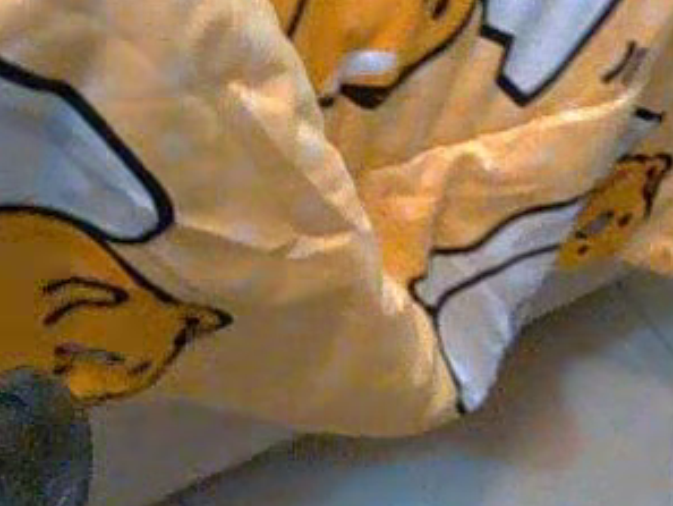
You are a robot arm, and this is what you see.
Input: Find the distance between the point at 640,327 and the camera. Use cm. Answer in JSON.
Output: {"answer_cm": 98.0}
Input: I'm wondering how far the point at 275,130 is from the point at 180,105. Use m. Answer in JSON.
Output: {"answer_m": 0.037}
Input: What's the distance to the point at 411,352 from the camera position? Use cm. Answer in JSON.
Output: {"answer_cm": 48.9}
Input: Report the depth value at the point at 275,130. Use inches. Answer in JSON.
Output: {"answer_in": 13.0}
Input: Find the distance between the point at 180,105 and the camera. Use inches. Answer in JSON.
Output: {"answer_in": 12.1}
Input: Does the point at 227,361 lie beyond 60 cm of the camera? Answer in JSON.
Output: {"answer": false}
